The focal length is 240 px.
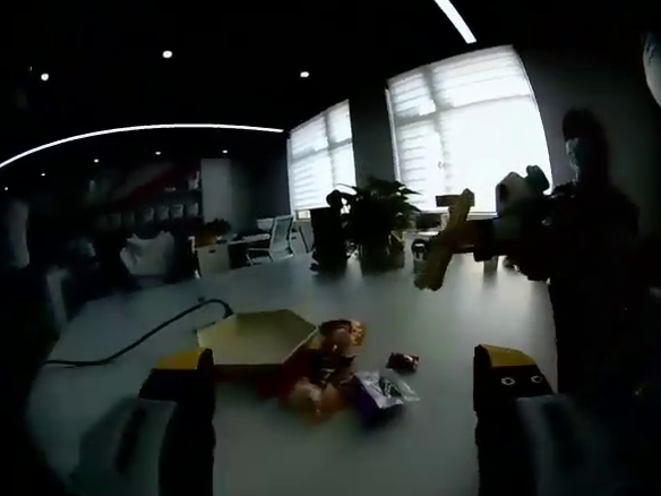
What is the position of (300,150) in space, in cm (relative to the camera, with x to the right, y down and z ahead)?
(-53.7, -169.0, 386.5)

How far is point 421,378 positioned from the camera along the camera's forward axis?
0.254 m

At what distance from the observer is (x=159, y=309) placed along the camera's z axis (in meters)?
0.555

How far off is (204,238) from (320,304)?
2.508 m

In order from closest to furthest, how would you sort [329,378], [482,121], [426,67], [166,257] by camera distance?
[329,378] < [166,257] < [482,121] < [426,67]

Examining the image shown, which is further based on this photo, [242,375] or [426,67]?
[426,67]

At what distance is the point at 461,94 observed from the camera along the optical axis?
176.0cm

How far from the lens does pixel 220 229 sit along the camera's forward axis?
2.837 metres

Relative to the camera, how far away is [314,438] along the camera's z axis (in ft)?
0.594

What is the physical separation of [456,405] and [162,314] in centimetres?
68.6

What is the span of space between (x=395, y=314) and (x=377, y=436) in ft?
1.007

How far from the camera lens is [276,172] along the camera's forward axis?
14.616ft

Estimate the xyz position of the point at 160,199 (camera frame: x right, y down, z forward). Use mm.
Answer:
(-3366, -919, 3731)

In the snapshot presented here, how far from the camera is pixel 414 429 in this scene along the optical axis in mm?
174

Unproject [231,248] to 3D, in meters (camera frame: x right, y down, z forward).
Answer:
(-1.208, 0.009, 2.727)

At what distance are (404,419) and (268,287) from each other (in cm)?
62.5

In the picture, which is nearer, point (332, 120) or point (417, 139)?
point (417, 139)

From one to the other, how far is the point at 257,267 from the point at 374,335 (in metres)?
0.813

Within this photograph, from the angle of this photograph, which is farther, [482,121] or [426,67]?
[426,67]

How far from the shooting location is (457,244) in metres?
0.219

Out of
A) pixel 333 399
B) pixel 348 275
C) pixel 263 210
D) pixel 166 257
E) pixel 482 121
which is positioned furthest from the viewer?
pixel 263 210

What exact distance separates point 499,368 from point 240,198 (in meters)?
5.303

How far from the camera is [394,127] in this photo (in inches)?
96.57
